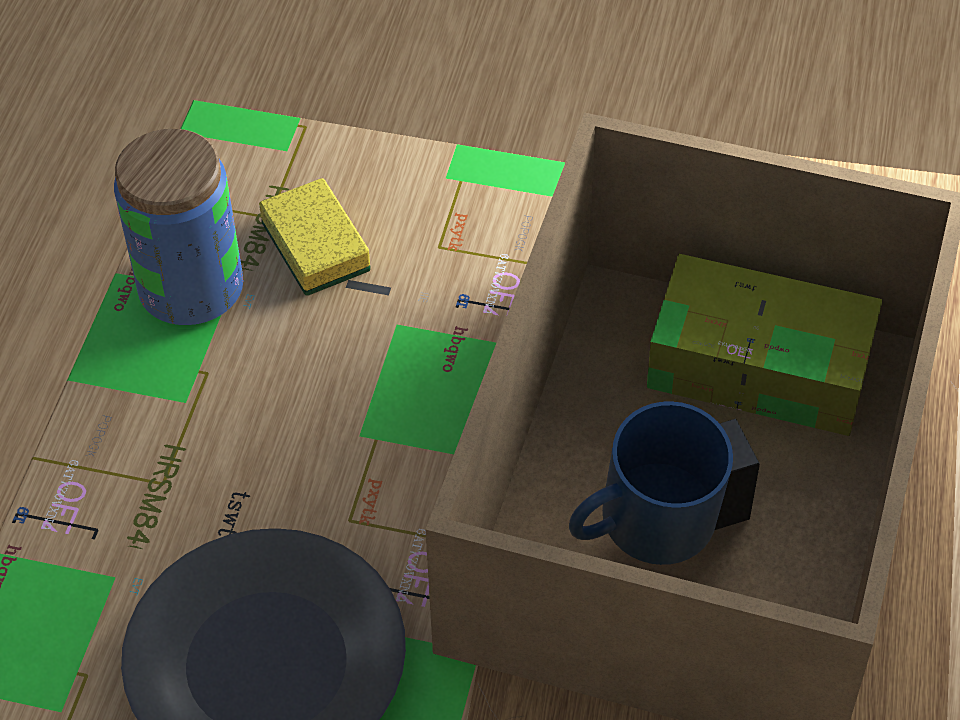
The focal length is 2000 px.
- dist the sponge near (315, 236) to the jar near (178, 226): 0.5 ft
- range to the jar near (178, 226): 5.1 ft
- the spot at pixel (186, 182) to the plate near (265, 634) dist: 1.2 ft
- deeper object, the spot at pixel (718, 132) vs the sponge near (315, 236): the spot at pixel (718, 132)
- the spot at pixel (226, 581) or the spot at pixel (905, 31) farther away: the spot at pixel (905, 31)
